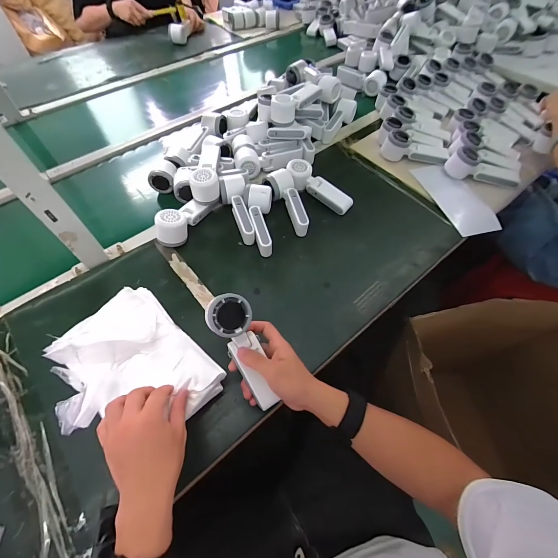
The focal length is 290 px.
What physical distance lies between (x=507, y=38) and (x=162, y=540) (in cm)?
150.0

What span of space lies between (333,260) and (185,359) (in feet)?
1.095

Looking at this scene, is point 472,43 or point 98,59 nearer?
point 472,43

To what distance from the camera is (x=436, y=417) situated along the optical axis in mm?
586

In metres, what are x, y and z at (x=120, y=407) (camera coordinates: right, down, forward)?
(-0.186, 0.150, 0.341)

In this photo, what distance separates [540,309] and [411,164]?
0.476 m

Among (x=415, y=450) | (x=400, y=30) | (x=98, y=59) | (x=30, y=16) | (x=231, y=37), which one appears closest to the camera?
(x=415, y=450)

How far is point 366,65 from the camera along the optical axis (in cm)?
97.7

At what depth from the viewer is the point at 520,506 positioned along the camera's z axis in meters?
0.281

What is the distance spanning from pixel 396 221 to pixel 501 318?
525mm

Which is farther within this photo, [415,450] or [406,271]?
[406,271]

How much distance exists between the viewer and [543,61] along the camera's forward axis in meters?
0.896

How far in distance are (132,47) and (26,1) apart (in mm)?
1350

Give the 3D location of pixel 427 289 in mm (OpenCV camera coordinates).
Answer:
(558, 38, 1091)

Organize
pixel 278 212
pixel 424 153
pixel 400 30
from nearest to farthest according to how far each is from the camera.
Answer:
pixel 278 212 < pixel 424 153 < pixel 400 30

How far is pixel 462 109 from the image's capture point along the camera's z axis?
0.748 meters

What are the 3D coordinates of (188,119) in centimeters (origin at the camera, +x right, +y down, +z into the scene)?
(-25.6, -45.2, 82.7)

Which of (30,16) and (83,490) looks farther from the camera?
(30,16)

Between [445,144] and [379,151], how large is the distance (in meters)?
0.172

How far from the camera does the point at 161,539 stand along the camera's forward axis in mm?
284

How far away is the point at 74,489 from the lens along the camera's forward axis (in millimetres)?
375

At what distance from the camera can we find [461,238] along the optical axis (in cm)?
60.1

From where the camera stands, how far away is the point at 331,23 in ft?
3.751
